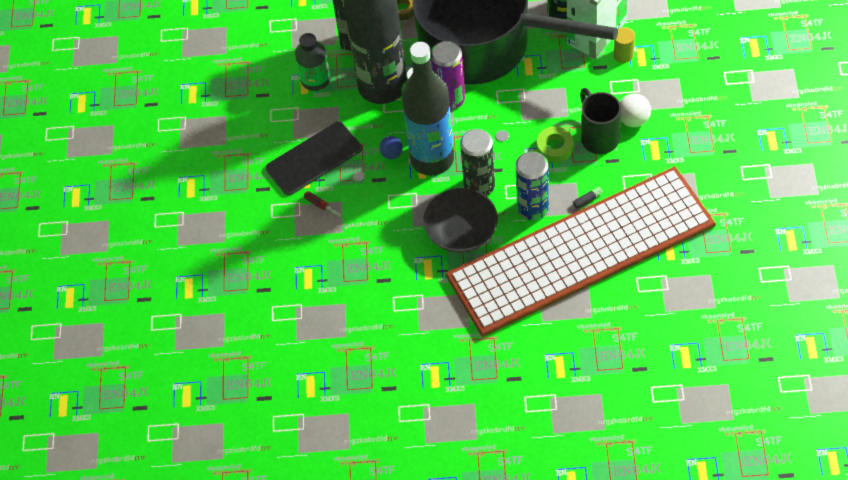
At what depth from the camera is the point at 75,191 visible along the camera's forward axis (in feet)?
9.912

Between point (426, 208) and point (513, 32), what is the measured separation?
0.350 m

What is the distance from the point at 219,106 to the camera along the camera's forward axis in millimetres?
3095

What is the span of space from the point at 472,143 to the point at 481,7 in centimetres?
40.7

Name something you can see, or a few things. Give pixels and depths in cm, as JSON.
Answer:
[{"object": "pot", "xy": [490, 32], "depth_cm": 313.5}, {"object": "ball", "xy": [634, 110], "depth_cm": 296.8}]

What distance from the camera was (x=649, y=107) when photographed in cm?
298.3

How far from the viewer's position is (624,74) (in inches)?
120.94

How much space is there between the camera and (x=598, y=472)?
268.5 centimetres

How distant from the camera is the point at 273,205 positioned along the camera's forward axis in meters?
2.979

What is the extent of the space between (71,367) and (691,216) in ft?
3.415

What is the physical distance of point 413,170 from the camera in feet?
9.832

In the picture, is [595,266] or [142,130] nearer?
[595,266]

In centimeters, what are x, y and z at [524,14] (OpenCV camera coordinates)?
(17.2, -38.6, 301.1)

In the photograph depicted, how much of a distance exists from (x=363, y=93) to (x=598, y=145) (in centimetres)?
42.4

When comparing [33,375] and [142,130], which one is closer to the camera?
[33,375]

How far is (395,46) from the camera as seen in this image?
296.2 centimetres

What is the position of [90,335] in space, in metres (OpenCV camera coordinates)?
(-0.545, 0.156, 2.871)
